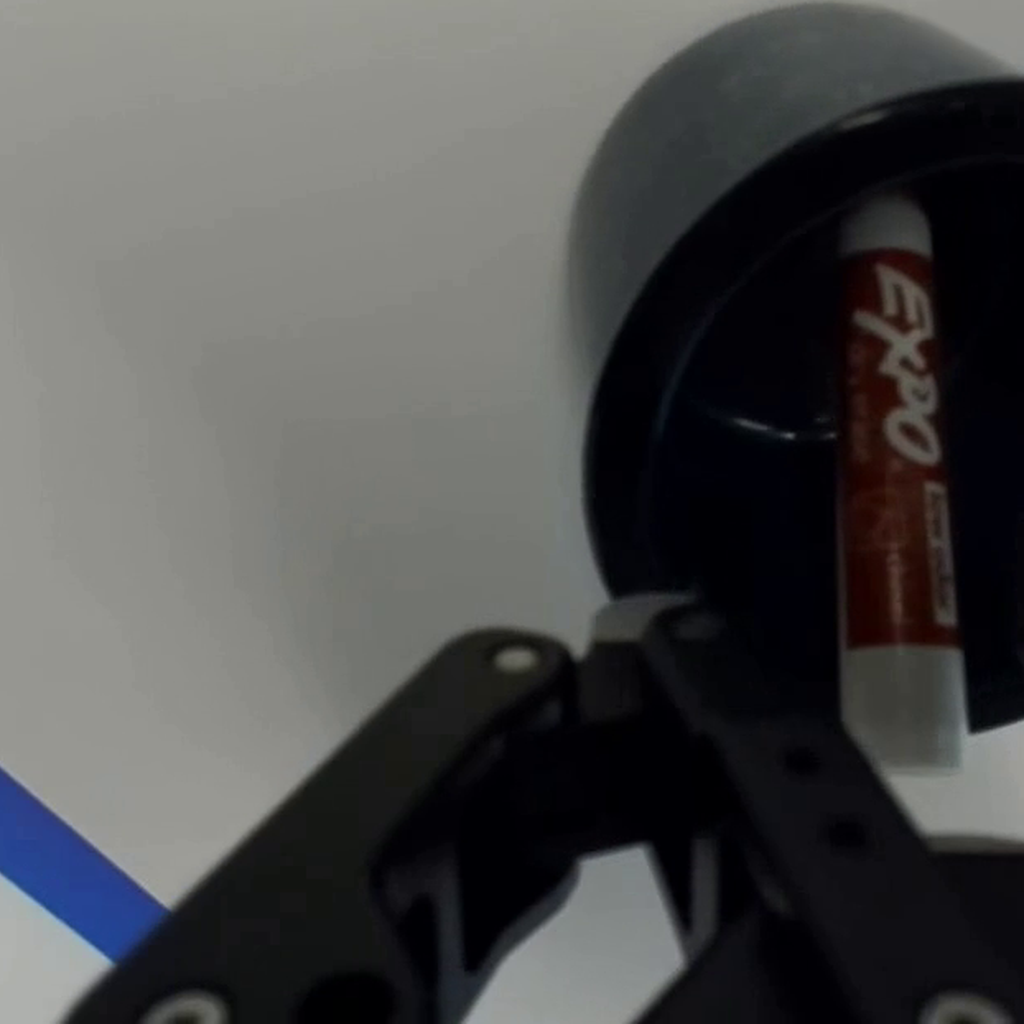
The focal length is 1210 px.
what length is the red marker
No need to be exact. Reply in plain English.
About 0.08m, I think.
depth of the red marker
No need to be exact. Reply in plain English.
The red marker sits about 0.18m away.
